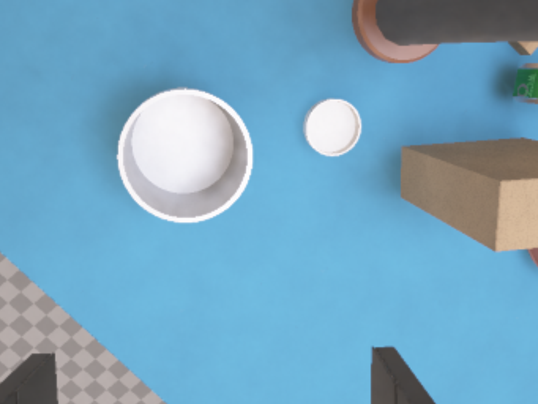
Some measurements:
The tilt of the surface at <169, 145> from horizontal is 0°.
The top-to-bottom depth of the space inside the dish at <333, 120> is 11 millimetres.
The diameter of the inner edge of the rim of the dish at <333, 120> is 50 millimetres.
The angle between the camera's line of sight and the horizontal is 73°.
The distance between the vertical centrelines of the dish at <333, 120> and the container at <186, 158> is 141 millimetres.
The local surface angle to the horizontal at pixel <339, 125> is 0°.
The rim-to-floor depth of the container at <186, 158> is 81 millimetres.
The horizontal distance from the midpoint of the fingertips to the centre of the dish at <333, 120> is 145 millimetres.
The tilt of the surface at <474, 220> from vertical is 0°.
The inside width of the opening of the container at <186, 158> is 98 millimetres.
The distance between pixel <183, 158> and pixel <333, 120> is 147 millimetres.
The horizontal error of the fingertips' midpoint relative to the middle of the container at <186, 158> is 6 millimetres.
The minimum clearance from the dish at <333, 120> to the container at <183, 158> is 63 millimetres.
